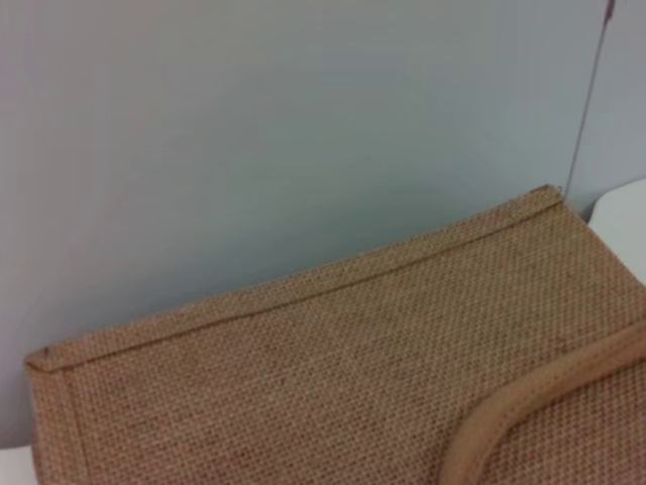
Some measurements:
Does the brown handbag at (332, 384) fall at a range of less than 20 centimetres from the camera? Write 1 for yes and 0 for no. 0
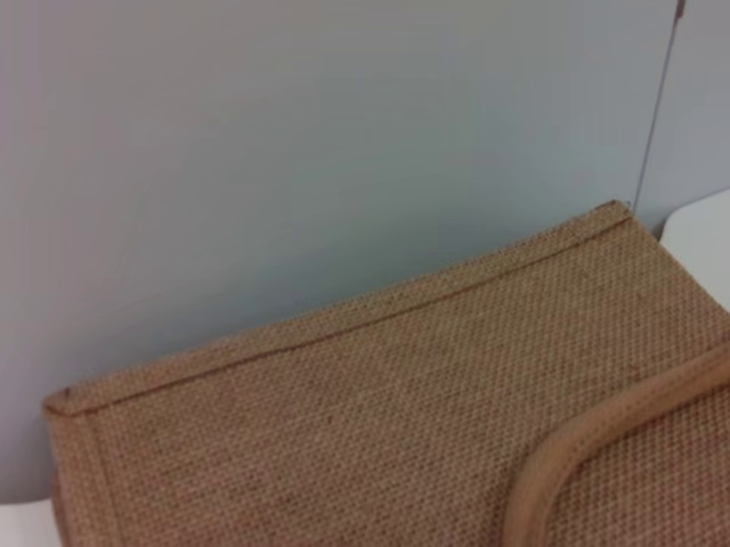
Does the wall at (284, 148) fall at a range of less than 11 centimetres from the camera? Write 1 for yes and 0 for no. 0
